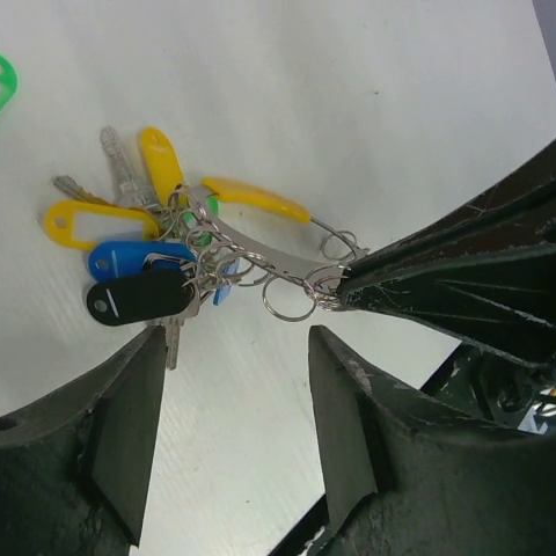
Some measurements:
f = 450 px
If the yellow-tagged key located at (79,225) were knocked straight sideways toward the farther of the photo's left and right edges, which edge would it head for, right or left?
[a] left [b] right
[b]
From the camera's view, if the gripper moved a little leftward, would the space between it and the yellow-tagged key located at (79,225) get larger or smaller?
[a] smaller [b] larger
[a]
